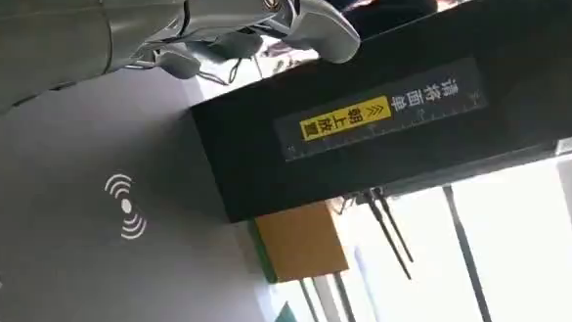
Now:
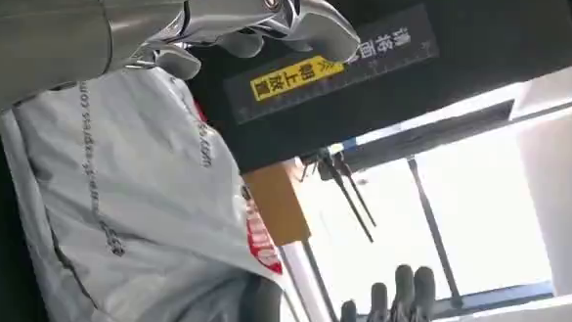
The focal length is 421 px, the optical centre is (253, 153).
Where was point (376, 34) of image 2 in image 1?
[425, 84]
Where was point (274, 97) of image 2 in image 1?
[322, 138]
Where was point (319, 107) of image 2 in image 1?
[366, 149]
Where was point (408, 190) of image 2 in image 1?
[443, 220]
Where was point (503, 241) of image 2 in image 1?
[543, 277]
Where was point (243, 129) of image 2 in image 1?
[291, 166]
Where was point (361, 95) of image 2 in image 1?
[408, 140]
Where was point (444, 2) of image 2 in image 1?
[495, 55]
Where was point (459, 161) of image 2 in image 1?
[497, 192]
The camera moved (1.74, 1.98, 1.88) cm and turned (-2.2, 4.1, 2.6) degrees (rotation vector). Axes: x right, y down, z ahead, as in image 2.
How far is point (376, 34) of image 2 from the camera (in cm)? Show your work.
In image 1: (425, 84)
Lens distortion: small
With the camera's turn undone = (425, 84) rotated by (2.2, -4.1, -2.6) degrees = (388, 62)
Parallax in y = 62 − 34 = 28 px
Pixels from centre = 62 − 153 = -91 px
Depth = (focal length × move down − pixels from centre × move ahead) / parallax = (421 × 1.98 − (-91) × 1.88) / 28 = (833.58 − (-171.08)) / 28 = 1004.66 / 28 = 35.9 cm
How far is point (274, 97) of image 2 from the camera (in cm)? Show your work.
In image 1: (322, 138)
Lens distortion: small
With the camera's turn undone = (322, 138) rotated by (2.2, -4.1, -2.6) degrees = (290, 120)
Parallax in y = 120 − 97 = 23 px
Pixels from centre = 120 − 153 = -33 px
Depth = (focal length × move down − pixels from centre × move ahead) / parallax = (421 × 1.98 − (-33) × 1.88) / 23 = (833.58 − (-62.04)) / 23 = 895.62 / 23 = 38.9 cm
